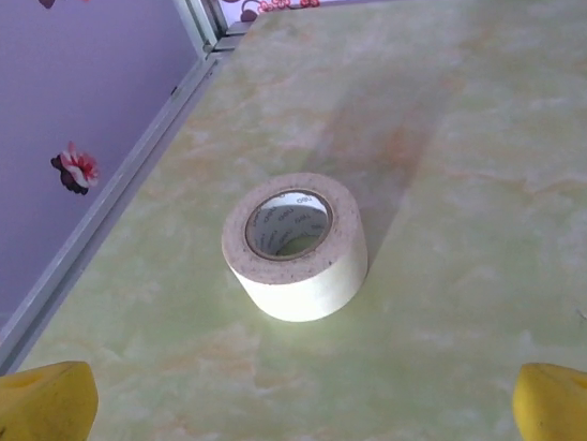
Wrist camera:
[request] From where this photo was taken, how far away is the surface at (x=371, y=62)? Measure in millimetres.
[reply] 330 millimetres.
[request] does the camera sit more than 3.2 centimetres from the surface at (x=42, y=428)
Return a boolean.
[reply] true
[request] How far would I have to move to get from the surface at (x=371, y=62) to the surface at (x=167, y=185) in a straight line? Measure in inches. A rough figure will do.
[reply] About 7 inches apart.
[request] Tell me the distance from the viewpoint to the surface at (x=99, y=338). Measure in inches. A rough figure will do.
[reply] I'd say 9 inches.
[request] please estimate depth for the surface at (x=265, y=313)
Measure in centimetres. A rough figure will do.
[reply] The surface at (x=265, y=313) sits about 21 centimetres away.
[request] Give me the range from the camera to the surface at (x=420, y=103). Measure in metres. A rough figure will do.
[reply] Looks like 0.28 metres.
